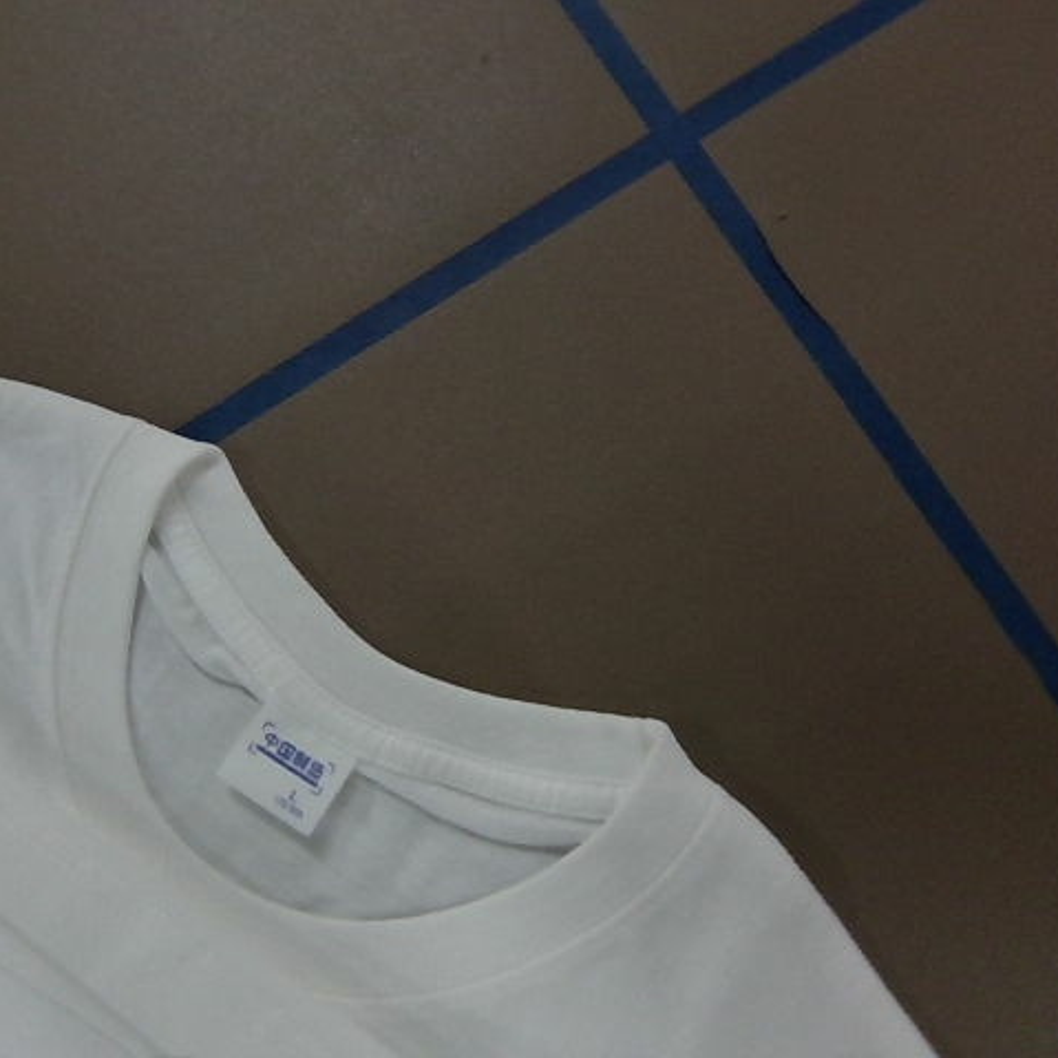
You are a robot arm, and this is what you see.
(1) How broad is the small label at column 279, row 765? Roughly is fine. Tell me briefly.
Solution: 0.03 metres wide.
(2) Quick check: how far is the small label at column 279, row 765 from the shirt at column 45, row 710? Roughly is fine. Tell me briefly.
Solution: About 0.07 metres.
